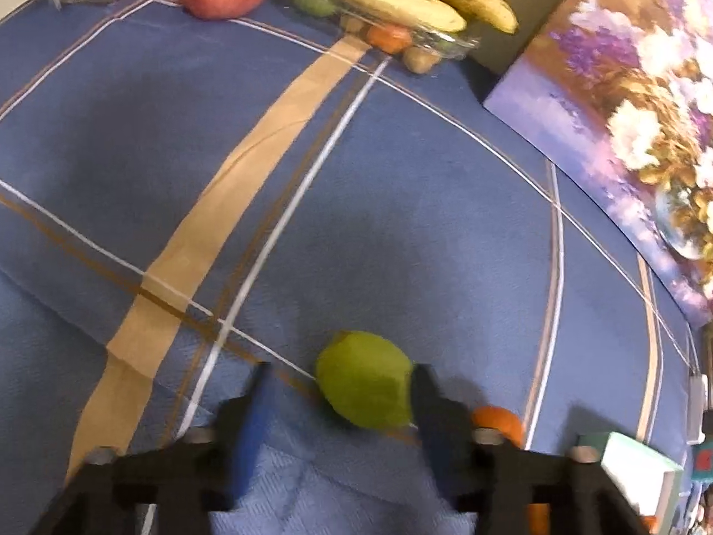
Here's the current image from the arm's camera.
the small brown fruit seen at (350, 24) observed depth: 0.246 m.
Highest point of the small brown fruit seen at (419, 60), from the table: 0.018 m.
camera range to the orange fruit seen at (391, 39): 0.244 m.
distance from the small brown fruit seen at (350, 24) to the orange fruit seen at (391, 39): 0.041 m.
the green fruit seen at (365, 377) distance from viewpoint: 0.128 m.
